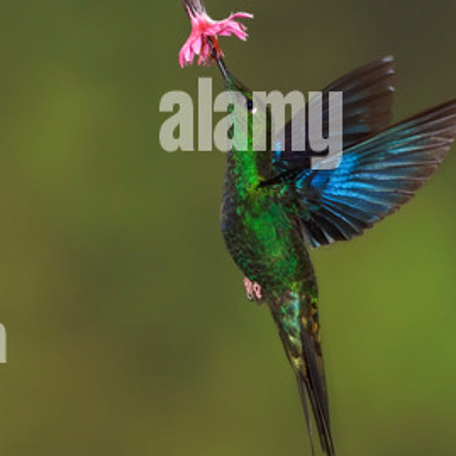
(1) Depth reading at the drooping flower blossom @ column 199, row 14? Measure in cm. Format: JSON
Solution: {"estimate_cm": 56.7}
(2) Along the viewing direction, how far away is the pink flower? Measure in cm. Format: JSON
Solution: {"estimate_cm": 55.7}
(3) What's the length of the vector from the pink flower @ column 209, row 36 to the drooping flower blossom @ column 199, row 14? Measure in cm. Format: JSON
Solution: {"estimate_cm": 1.3}
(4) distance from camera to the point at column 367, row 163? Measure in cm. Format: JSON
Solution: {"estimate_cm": 61.0}
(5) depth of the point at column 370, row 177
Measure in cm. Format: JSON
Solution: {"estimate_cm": 61.3}
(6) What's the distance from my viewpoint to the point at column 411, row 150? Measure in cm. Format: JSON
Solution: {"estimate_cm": 58.3}
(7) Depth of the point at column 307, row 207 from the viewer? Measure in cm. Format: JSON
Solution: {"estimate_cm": 62.8}
